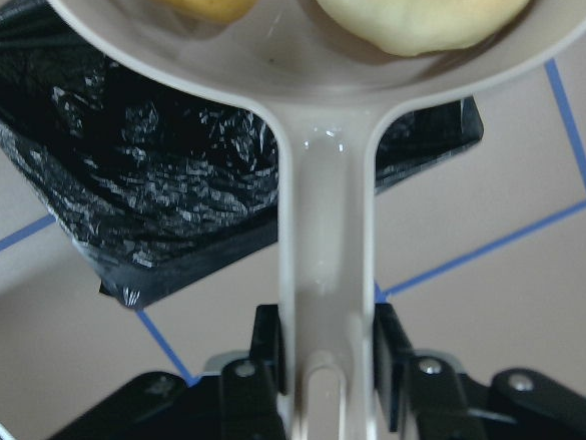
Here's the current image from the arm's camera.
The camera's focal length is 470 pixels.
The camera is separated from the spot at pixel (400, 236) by 48.1cm.
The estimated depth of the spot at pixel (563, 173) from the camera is 46.2cm.
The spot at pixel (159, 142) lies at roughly 38.0cm from the camera.
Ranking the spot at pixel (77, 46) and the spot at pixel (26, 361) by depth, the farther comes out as the spot at pixel (26, 361).
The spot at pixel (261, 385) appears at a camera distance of 10.4cm.
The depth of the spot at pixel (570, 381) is 54.3cm.
